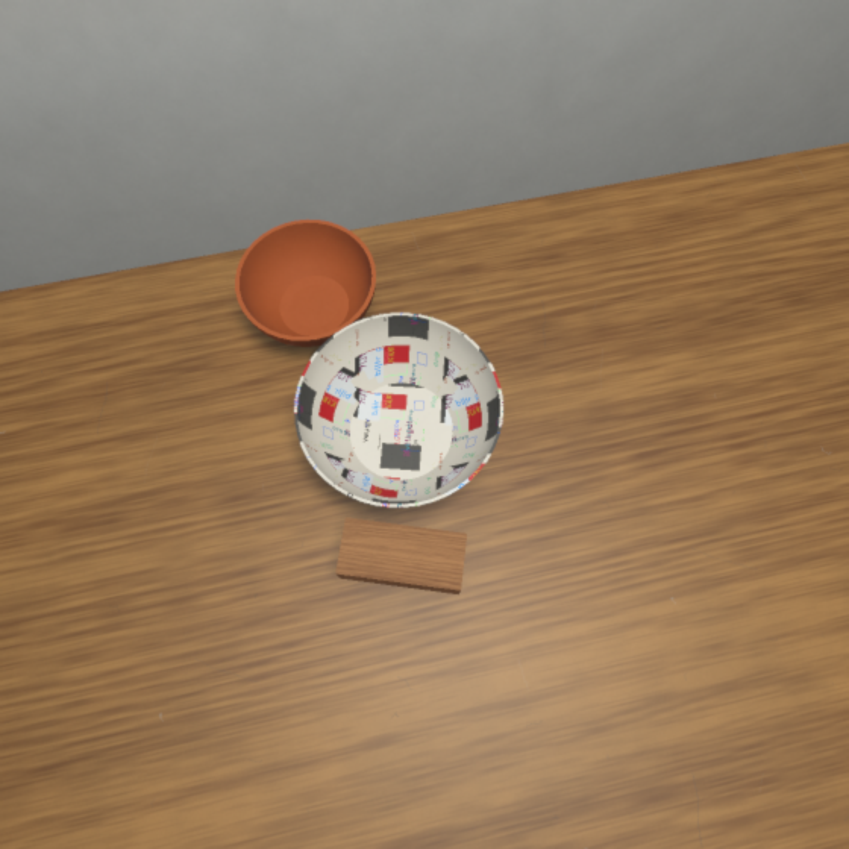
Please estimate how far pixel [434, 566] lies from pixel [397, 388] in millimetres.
135
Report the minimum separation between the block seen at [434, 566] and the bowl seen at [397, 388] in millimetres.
13
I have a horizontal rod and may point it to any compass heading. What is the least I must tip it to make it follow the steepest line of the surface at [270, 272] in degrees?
57
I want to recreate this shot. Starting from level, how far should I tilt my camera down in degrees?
70
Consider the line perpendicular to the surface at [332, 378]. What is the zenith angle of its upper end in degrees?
59
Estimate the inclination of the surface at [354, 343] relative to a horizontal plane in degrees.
66
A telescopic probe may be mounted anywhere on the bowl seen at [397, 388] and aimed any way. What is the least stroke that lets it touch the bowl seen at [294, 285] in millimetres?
6
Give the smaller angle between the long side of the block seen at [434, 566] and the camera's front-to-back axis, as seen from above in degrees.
83
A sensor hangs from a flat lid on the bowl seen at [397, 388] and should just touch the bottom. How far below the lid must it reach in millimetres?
49
